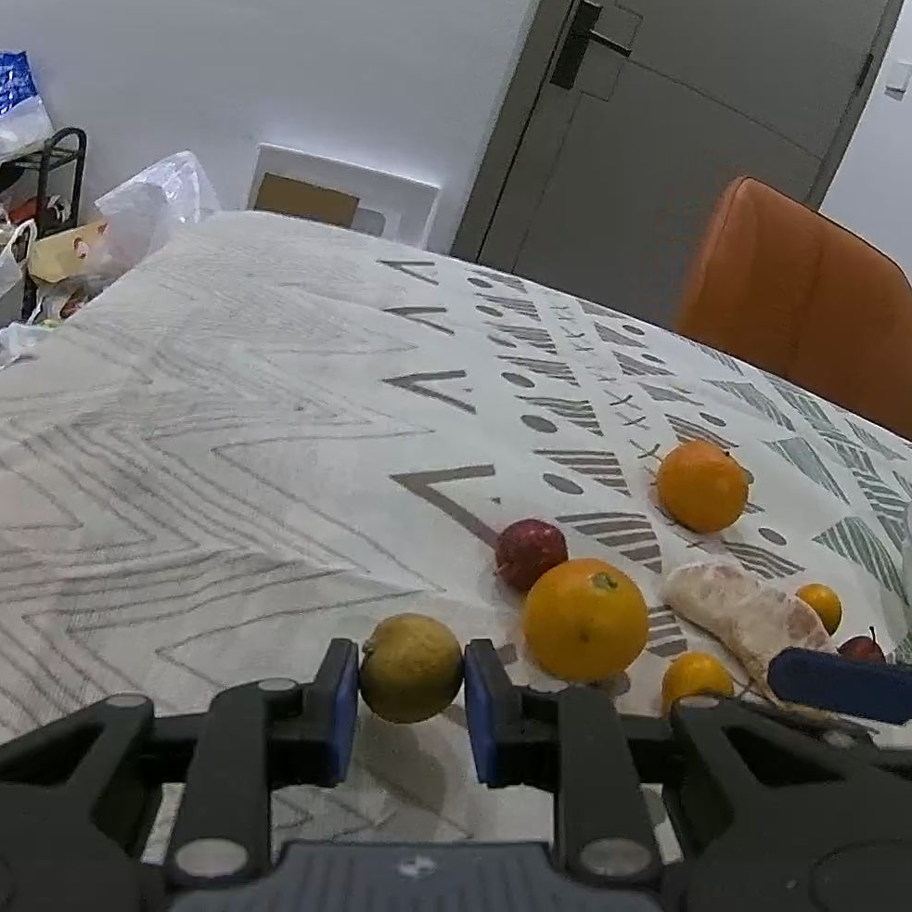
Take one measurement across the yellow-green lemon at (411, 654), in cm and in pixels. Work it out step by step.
True size ≈ 2.4 cm
Opposite edges: (411, 613), (411, 724)
Size in the image = 724 − 613 = 111 px
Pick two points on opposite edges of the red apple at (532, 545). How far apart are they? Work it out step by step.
True size ≈ 2.6 cm
Opposite edges: (497, 575), (556, 527)
Size in the image = √((556 − 497)² + (575 − 527)²) = 76 px
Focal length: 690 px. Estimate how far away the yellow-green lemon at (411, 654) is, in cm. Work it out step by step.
Depth = focal length × true size ÷ size in the image = 690 × 2.4 ÷ 111 = 14.9 cm
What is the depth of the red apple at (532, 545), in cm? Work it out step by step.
Depth = focal length × true size ÷ size in the image = 690 × 2.6 ÷ 76 = 23.6 cm
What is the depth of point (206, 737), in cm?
8.4
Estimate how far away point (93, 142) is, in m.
1.477
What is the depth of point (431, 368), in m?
0.338
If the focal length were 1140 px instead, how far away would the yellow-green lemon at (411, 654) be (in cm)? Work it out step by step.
Depth = focal length × true size ÷ size in the image = 1140 × 2.4 ÷ 111 = 24.6 cm
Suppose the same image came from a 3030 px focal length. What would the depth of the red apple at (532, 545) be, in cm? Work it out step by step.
Depth = focal length × true size ÷ size in the image = 3030 × 2.6 ÷ 76 = 103.7 cm
